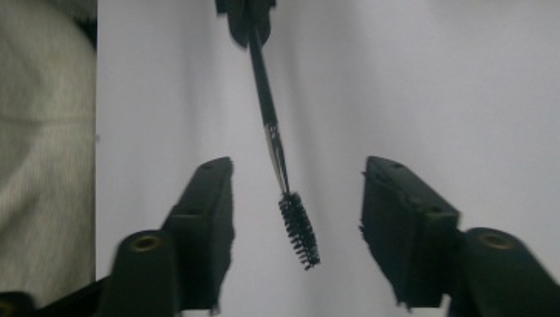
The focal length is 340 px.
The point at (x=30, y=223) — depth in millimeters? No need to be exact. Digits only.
232
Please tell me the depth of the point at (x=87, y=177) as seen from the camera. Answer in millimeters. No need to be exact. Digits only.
260
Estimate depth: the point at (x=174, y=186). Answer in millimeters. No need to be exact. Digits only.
228
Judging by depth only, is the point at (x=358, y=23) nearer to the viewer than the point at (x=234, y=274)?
No
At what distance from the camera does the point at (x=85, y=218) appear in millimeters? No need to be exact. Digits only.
258
